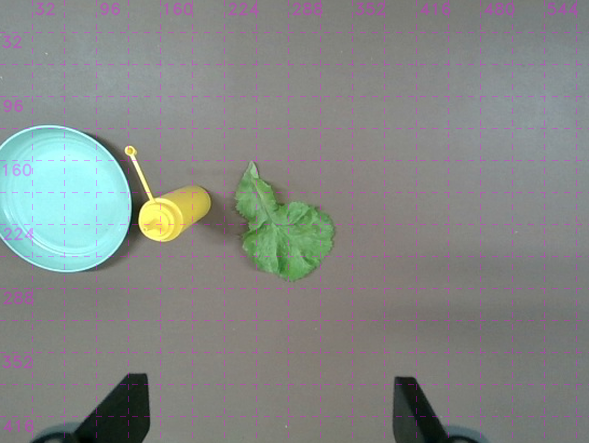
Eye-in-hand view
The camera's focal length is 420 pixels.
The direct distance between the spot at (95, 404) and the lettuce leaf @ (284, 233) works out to 40.7 cm.
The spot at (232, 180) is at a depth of 57.5 cm.
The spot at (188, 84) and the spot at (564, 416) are 73.3 cm apart.
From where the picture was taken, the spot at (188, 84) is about 55.5 cm away.
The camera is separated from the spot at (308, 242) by 57.8 cm.
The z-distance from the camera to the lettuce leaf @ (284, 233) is 57.3 cm.
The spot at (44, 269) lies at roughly 61.0 cm from the camera.
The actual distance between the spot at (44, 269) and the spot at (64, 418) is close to 24.4 cm.
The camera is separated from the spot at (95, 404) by 64.4 cm.
